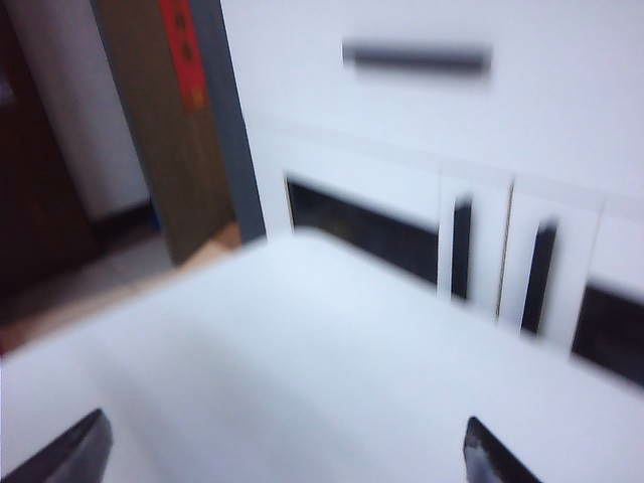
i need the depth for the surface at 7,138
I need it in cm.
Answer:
178 cm
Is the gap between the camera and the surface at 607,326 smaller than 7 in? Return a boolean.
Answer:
False
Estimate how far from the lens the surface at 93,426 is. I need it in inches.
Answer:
4 in
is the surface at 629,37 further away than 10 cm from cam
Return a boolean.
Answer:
True
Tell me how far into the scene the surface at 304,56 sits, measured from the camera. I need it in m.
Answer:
0.50 m
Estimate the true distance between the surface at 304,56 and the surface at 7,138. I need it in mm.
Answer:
1771 mm
